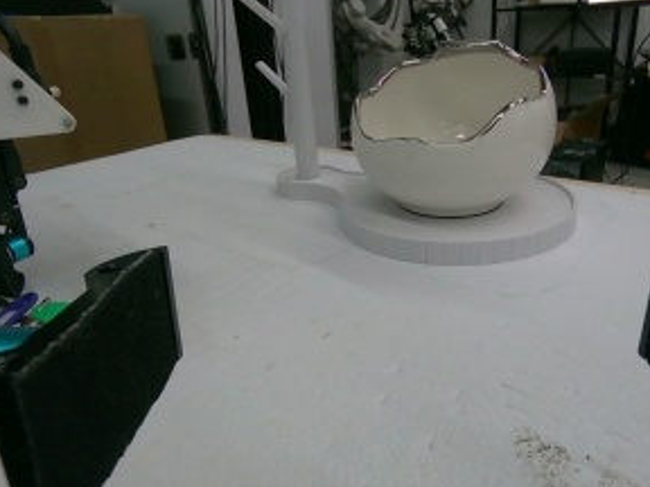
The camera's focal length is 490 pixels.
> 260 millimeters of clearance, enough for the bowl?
Yep
